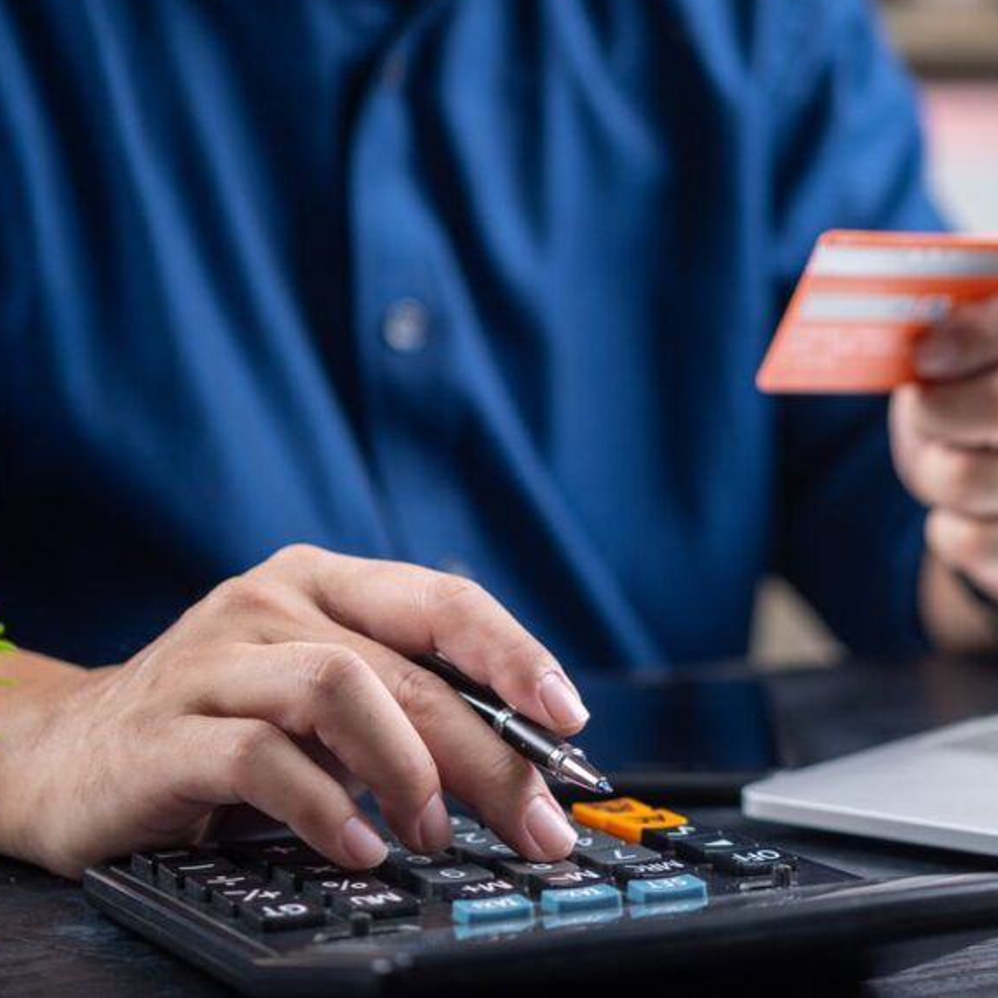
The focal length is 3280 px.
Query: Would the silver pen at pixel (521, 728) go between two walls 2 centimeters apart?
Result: Yes.
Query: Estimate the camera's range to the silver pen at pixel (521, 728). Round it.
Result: ~81 centimeters.
